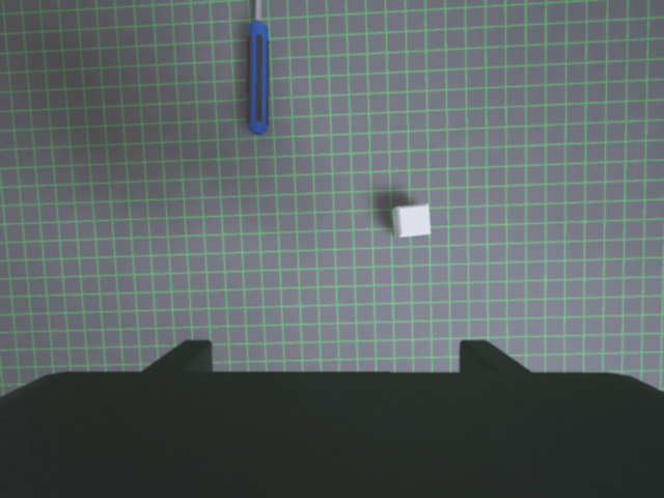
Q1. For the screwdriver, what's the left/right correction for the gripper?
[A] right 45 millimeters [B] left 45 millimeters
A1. B

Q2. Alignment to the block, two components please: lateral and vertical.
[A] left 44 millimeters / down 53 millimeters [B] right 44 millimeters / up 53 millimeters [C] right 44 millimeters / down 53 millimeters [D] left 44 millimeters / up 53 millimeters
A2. B

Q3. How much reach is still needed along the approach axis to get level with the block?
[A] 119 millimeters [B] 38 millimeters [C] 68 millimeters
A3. C

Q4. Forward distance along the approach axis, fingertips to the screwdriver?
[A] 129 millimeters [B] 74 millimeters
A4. B

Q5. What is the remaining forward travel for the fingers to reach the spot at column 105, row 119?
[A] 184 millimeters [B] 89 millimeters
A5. B

